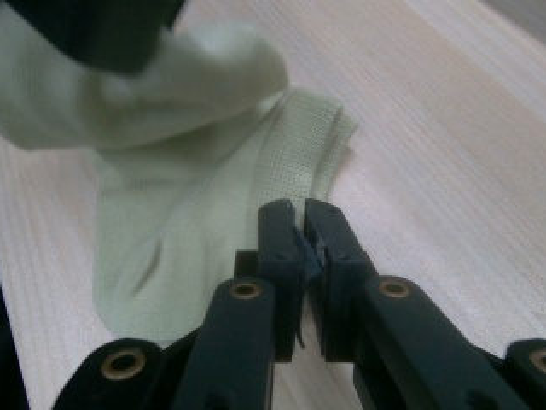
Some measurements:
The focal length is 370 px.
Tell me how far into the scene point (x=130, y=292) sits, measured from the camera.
124 mm
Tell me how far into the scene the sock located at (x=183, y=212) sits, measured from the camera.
129 mm
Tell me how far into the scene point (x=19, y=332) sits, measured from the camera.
124 mm
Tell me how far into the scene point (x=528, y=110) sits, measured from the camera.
131 mm
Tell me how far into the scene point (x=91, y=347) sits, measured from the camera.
119 mm
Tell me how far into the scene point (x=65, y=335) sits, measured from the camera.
121 mm
